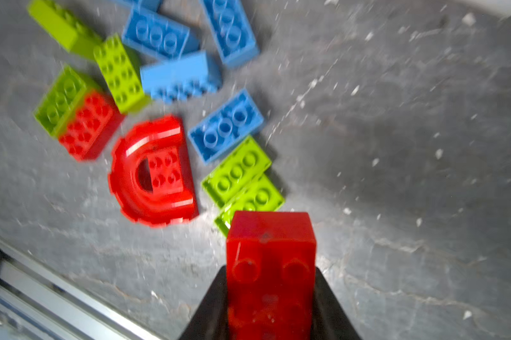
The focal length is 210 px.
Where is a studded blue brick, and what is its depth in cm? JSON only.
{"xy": [184, 77], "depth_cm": 18.4}
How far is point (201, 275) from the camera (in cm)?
21.6
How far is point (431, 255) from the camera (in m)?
0.18
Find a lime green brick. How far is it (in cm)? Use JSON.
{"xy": [56, 19], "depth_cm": 20.6}
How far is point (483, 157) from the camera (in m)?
0.17
